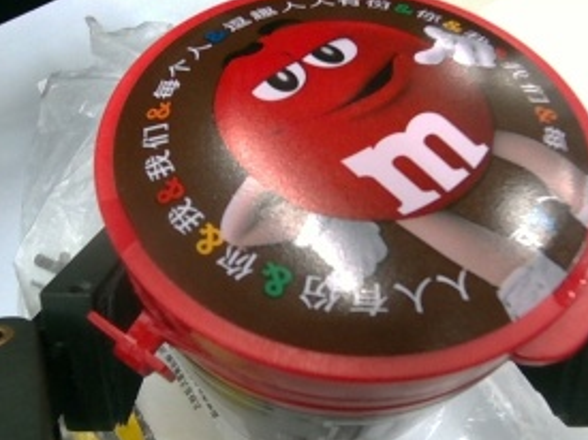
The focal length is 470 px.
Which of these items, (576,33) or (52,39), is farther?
(52,39)

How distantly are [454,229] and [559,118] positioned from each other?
29 mm

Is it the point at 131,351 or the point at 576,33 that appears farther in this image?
the point at 576,33

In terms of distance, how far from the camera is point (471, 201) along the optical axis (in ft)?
0.205

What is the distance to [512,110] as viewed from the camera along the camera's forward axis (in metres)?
0.072

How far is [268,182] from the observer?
6.4 cm

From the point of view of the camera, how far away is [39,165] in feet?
0.845

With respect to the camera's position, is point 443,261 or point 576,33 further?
point 576,33

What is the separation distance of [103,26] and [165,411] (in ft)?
0.981

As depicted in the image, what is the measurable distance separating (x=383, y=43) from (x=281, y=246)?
0.043 m

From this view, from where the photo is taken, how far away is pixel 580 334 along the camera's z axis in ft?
0.212

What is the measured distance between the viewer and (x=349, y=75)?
7.5 centimetres

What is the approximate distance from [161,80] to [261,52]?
0.68 inches

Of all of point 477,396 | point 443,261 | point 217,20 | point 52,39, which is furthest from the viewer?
point 52,39

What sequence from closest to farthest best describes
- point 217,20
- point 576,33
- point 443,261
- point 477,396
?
point 443,261 → point 217,20 → point 477,396 → point 576,33

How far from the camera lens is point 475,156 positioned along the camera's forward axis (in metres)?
0.067

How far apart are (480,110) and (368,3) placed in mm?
31

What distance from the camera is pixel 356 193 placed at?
0.063 m

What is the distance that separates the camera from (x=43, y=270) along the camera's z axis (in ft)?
0.699

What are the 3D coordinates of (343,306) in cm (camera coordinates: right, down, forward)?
(0.6, 1.0, 5.5)

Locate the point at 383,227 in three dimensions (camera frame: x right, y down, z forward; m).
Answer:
(0.012, 0.001, 0.060)

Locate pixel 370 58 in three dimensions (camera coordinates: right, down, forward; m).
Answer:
(0.013, -0.027, 0.077)
